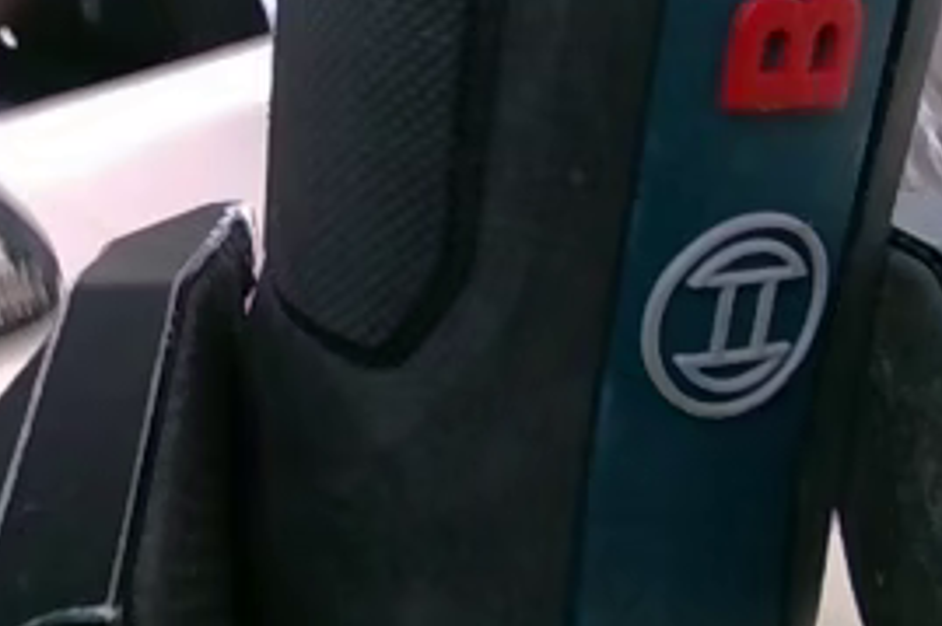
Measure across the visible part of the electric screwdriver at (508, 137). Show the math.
Physical size ≈ 3.2 cm
Endpoints: (270, 119), (898, 168)
Apparent size = √((898 - 270)² + (168 - 119)²) = 630 px
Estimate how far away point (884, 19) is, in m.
0.06
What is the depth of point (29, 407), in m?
0.07
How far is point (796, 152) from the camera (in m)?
0.07
